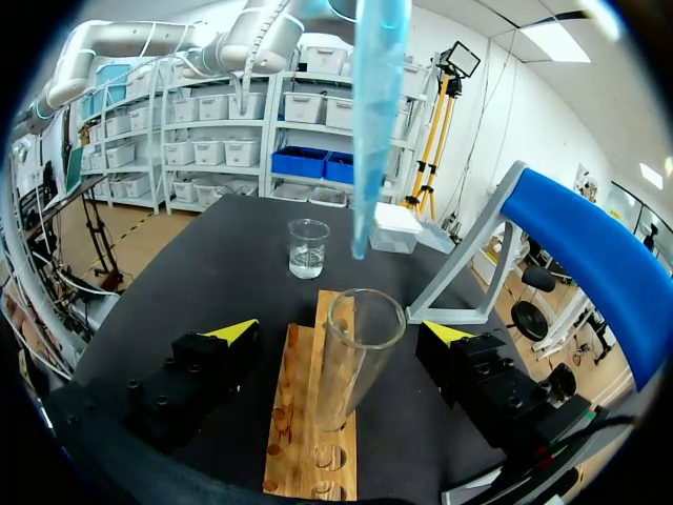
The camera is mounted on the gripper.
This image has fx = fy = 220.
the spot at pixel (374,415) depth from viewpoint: 19.1 centimeters
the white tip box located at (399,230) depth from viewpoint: 45.8 centimeters
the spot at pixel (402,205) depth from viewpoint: 167.3 centimeters
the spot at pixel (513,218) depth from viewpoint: 19.2 centimeters
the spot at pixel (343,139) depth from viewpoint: 202.7 centimeters
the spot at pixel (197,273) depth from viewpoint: 32.4 centimeters
